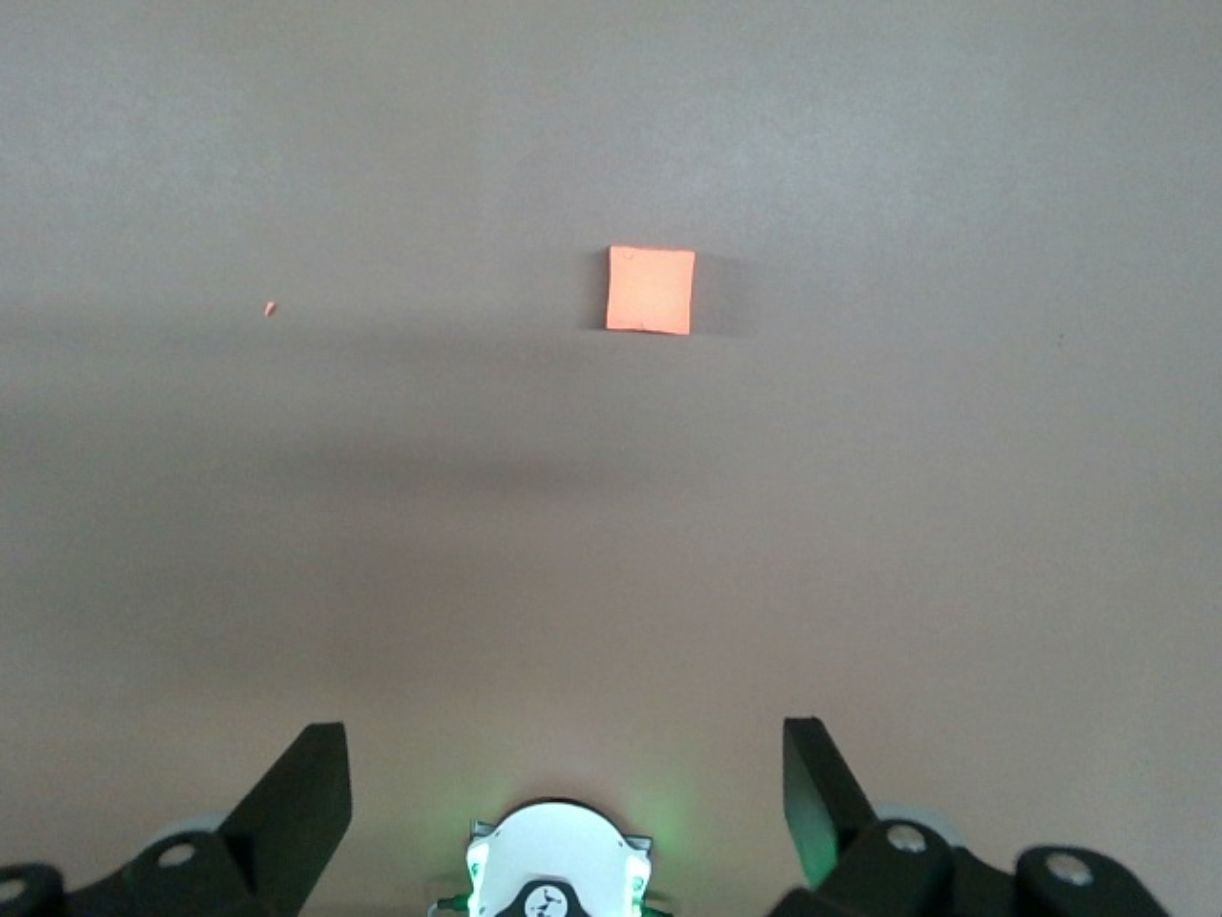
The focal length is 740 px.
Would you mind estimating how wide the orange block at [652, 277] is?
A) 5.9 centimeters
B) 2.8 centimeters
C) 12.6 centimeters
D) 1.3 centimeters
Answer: A) 5.9 centimeters
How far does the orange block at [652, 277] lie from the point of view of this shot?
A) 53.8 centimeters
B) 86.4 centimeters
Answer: A) 53.8 centimeters
